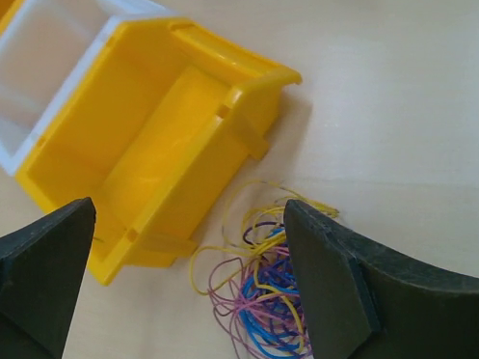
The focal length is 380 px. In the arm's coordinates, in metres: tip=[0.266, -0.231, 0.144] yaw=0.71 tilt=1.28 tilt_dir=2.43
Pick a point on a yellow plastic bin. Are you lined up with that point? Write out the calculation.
Yellow plastic bin: pixel (173, 105)
Spot straight below the gripper: (273, 243)
Offset right in the image: about -0.080 m
Offset up in the image: about 0.123 m
Image right, in the arm's axes = (cos(yaw), sin(yaw)) = (cos(0.71), sin(0.71)) = (0.758, 0.652)
Image up, in the arm's axes = (-sin(yaw), cos(yaw)) = (-0.652, 0.758)
Move = offset right * image right + offset up * image up = -0.080 * (0.758, 0.652) + 0.123 * (-0.652, 0.758) = (-0.141, 0.041) m
Target = tip + move = (0.266, -0.231) + (-0.141, 0.041) = (0.125, -0.190) m
Length of the move = sqrt((-0.141)^2 + 0.041^2) = 0.147 m
Lined up (within 0.02 m)? 0.147 >= 0.02, so no
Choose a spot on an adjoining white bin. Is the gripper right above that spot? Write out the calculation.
Adjoining white bin: pixel (51, 42)
Spot straight below the gripper: (273, 243)
Offset right in the image: about -0.189 m
Offset up in the image: about 0.196 m
Image right, in the arm's axes = (cos(yaw), sin(yaw)) = (cos(0.71), sin(0.71)) = (0.758, 0.652)
Image up, in the arm's axes = (-sin(yaw), cos(yaw)) = (-0.652, 0.758)
Move = offset right * image right + offset up * image up = -0.189 * (0.758, 0.652) + 0.196 * (-0.652, 0.758) = (-0.271, 0.025) m
Target = tip + move = (0.266, -0.231) + (-0.271, 0.025) = (-0.005, -0.206) m
Length of the move = sqrt((-0.271)^2 + 0.025^2) = 0.272 m
Lined up (within 0.02 m)? 0.272 >= 0.02, so no
